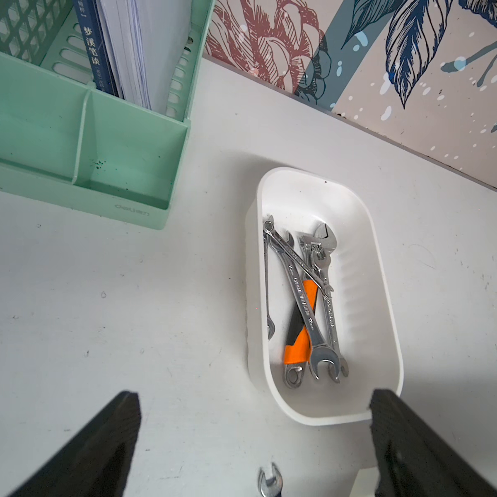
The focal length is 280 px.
What left-right shift would put the TCP in line with the orange handle, in meters? Answer in JSON. Use signs: + is left. -> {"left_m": -0.044}
The orange handle — how far ahead of the fingertips along the approach axis, in meters? Answer in JSON. -> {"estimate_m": 0.163}
